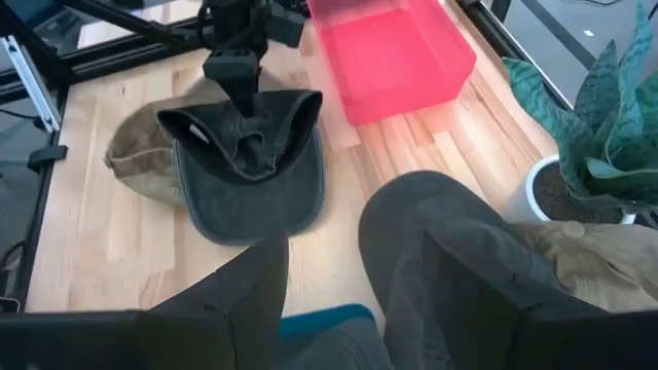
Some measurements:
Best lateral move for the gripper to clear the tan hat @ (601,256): left.
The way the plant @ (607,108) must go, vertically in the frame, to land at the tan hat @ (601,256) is down.
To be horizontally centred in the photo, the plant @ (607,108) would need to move left.
